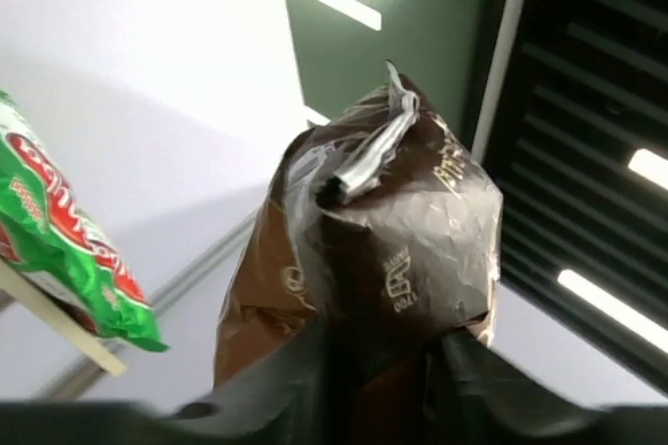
how far to the bag at [396, 245] from the fingertips
Answer in centimeters.
Approximately 5.0 centimetres
